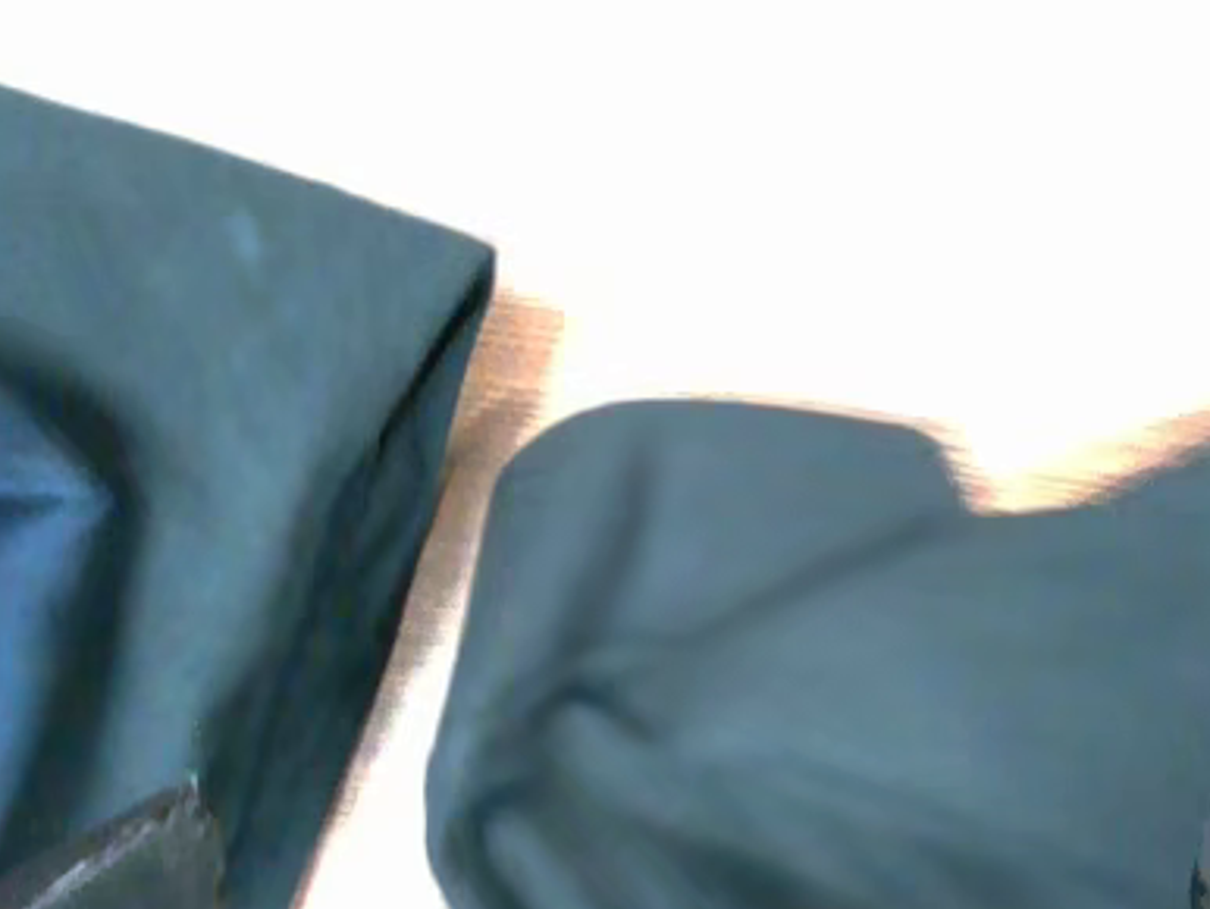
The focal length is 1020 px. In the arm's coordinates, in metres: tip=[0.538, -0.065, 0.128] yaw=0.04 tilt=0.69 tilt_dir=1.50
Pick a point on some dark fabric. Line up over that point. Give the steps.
Dark fabric: pixel (857, 719)
Where the gripper would land: (659, 773)
Error right in the image ≈ 0.043 m
Error up in the image ≈ 0.012 m
Image right, in the arm's axes = (cos(yaw), sin(yaw)) = (cos(0.04), sin(0.04)) = (0.999, 0.040)
Image up, in the arm's axes = (-sin(yaw), cos(yaw)) = (-0.040, 0.999)
Move = error right * image right + error up * image up = 0.043 * (0.999, 0.040) + 0.012 * (-0.040, 0.999) = (0.042, 0.014) m
Goal = tip + move = (0.538, -0.065) + (0.042, 0.014) = (0.580, -0.051) m
Distance to move = sqrt(0.042^2 + 0.014^2) = 0.044 m
Already lined up (within 0.02 m)? 0.044 >= 0.02, so no
